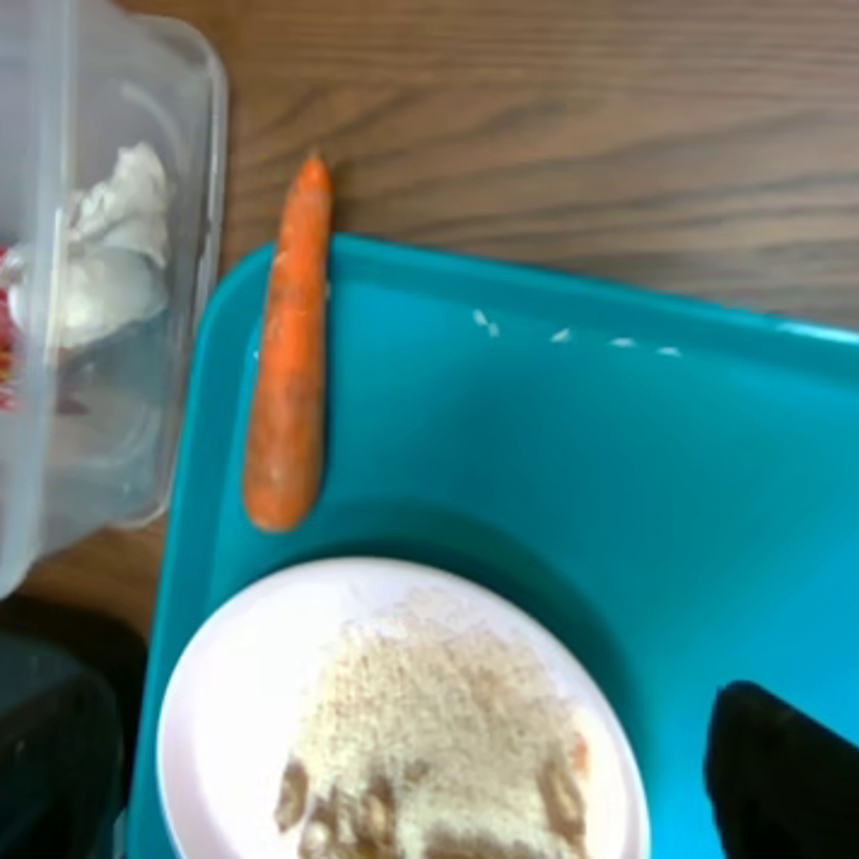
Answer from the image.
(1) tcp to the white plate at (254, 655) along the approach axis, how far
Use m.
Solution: 0.166 m
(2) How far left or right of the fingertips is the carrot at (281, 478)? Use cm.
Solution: left 4.5 cm
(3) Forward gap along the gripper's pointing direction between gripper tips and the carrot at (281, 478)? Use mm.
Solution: 164 mm
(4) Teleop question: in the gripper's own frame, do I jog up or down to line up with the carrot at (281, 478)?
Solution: down
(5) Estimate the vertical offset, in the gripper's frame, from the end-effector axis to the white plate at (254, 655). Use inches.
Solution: down 5.4 in
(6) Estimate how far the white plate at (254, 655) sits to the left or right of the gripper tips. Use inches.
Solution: left 2.4 in
